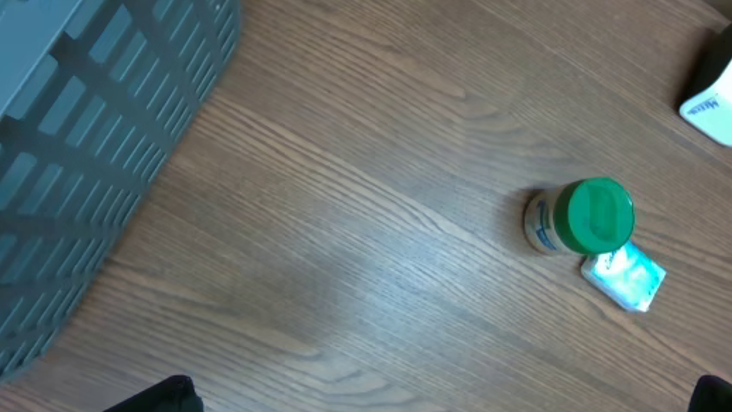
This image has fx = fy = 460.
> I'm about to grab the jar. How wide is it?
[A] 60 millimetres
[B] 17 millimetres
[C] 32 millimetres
[A]
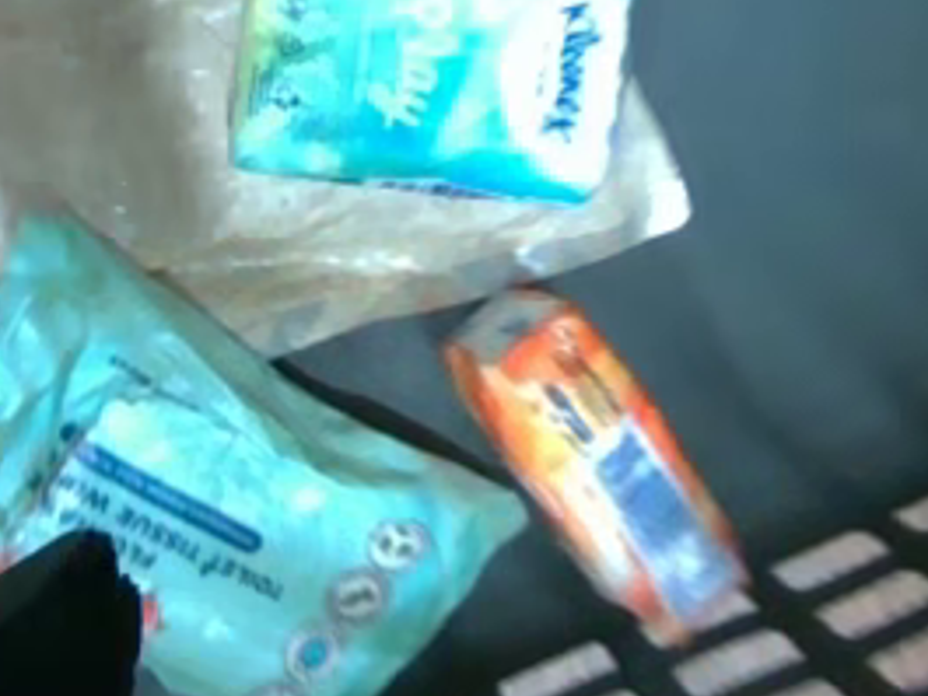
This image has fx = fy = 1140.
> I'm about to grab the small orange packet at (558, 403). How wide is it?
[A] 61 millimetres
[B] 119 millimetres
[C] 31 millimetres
[C]
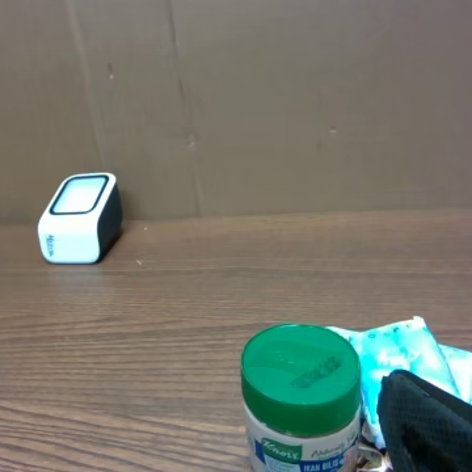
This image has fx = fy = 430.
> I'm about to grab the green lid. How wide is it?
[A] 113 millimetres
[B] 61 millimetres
[B]
